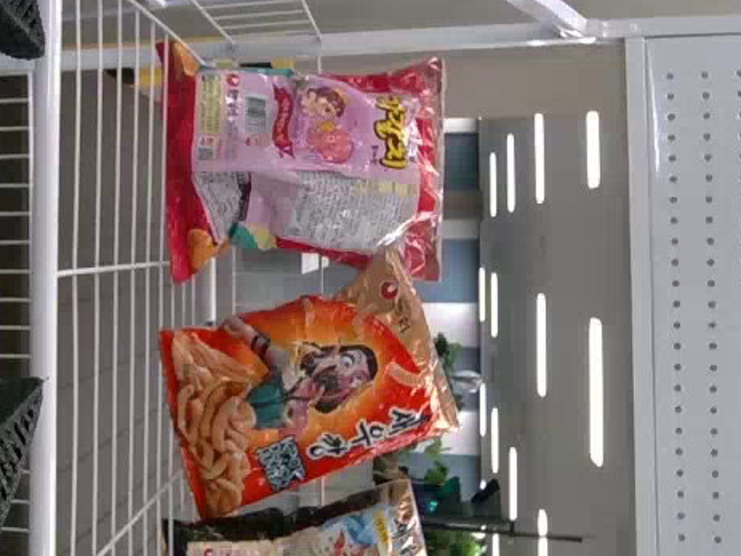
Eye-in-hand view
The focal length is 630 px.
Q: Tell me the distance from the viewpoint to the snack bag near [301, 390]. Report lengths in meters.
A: 0.444
